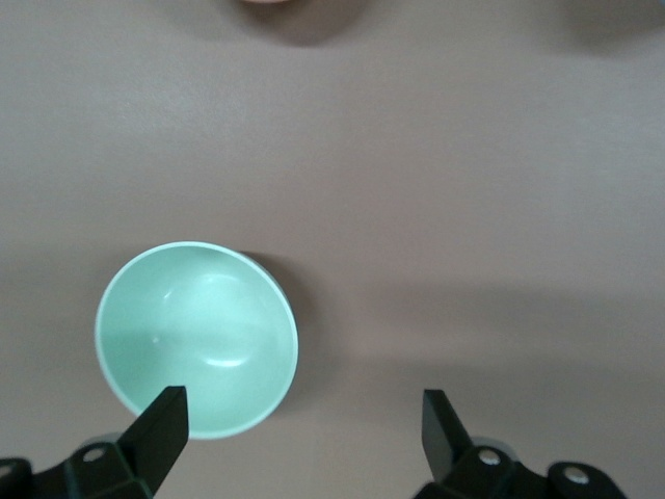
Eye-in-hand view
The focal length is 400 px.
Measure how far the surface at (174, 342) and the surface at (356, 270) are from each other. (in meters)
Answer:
0.152 m
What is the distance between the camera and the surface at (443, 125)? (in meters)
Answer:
0.285 m
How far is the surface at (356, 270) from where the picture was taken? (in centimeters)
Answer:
30.3 cm
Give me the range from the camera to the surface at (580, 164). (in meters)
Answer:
0.284 m
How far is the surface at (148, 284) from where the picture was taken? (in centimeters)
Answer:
28.8 cm
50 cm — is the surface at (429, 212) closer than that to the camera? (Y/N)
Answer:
Y
